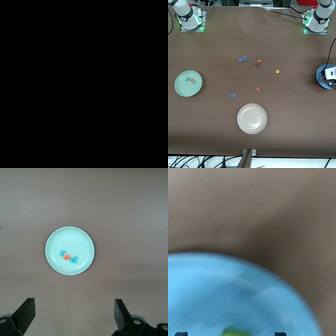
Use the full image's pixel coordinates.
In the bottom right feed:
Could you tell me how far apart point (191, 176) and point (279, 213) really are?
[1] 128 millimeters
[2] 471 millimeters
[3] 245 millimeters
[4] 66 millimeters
[4] 66 millimeters
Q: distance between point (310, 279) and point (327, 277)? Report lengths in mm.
14 millimeters.
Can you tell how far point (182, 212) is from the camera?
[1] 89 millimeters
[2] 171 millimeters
[2] 171 millimeters
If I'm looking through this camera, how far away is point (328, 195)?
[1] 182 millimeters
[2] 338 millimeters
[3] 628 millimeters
[1] 182 millimeters
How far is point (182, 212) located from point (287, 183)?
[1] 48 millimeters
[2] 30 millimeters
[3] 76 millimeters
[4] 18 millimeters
[3] 76 millimeters
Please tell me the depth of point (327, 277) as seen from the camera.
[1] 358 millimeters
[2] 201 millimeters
[2] 201 millimeters
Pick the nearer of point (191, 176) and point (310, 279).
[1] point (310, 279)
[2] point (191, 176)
[2] point (191, 176)
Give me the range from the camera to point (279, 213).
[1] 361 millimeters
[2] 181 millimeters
[2] 181 millimeters
